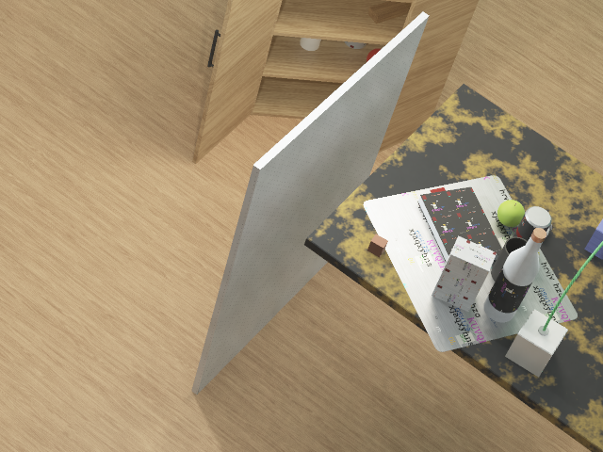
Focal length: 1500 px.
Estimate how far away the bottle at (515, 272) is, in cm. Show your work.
Actual size ~ 7.4 cm
Edge pixels: (503, 266), (533, 282)
Size in pixels = sqrt((533 - 503)**2 + (282 - 266)**2) = 34 px
Depth = focal length * actual size / size in pixels = 1500 * 7.4 / 34 = 326.5 cm
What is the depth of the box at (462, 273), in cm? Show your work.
Actual size ~ 9.7 cm
Edge pixels: (444, 265), (483, 283)
Size in pixels = sqrt((483 - 444)**2 + (283 - 265)**2) = 43 px
Depth = focal length * actual size / size in pixels = 1500 * 9.7 / 43 = 338.4 cm
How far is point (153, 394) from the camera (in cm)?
425.9
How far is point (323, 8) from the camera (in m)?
4.784
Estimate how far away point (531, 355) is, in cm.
340.7
